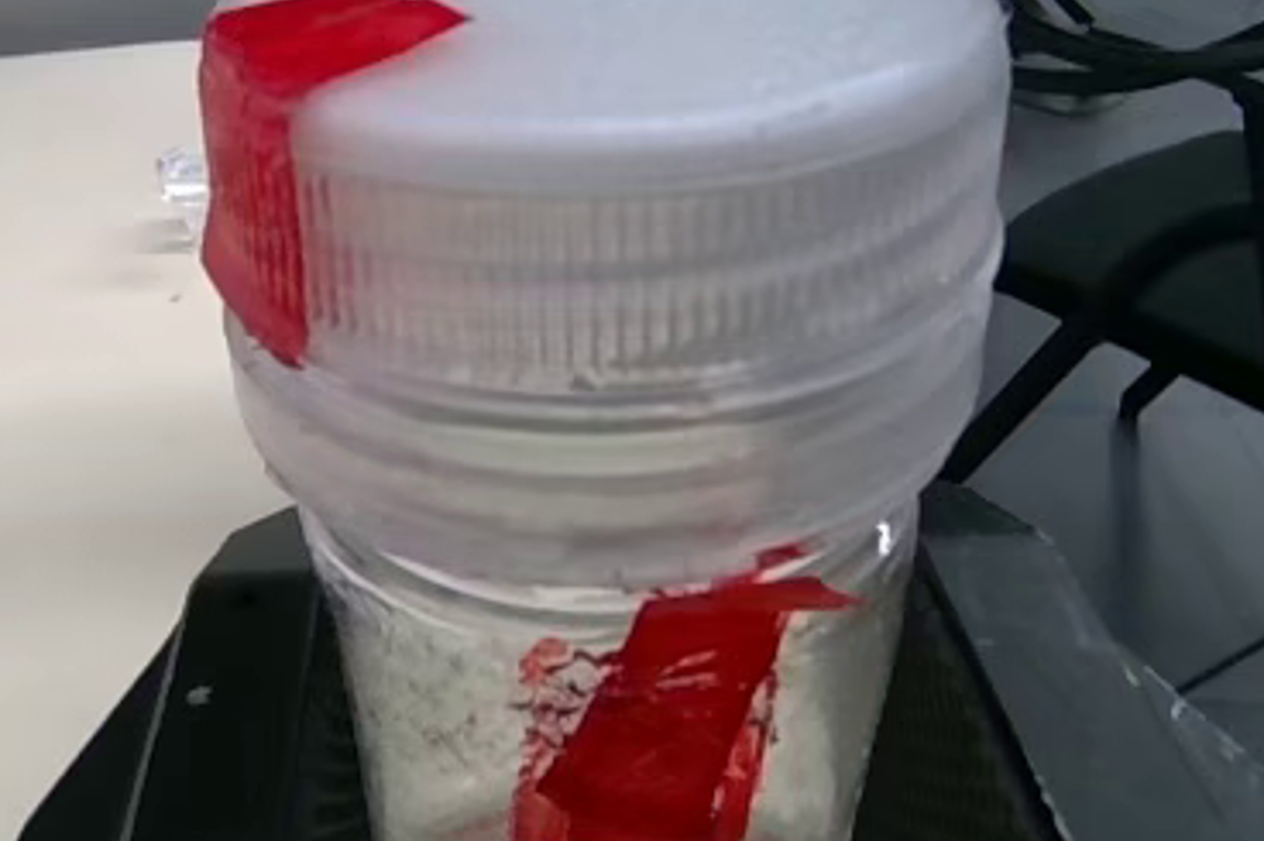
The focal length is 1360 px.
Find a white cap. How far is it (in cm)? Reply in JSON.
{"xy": [688, 176], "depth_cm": 5.3}
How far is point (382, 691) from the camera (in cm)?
7.0
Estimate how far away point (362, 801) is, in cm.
7.4
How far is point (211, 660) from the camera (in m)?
0.067
